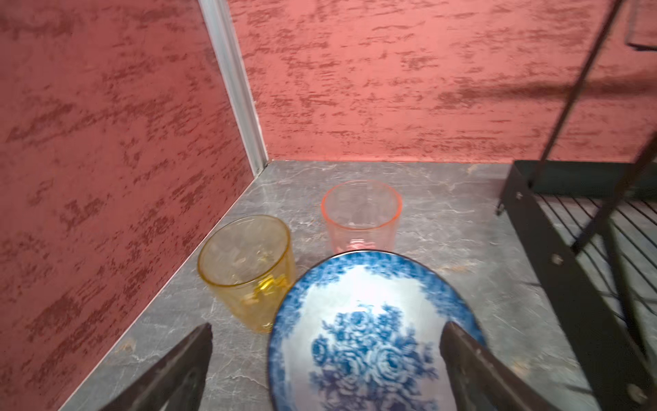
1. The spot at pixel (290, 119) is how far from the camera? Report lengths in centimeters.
52.2 cm, roughly.
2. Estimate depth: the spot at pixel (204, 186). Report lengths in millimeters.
The spot at pixel (204, 186) sits about 429 mm away.
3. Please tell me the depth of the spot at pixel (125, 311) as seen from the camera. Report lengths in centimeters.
It's roughly 30.8 cm from the lens.
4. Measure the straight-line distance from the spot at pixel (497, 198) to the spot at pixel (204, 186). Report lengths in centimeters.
It's about 49.8 cm.
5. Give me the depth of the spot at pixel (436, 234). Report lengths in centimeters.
Maybe 31.8 cm.
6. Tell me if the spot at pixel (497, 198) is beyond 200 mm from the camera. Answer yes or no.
Yes
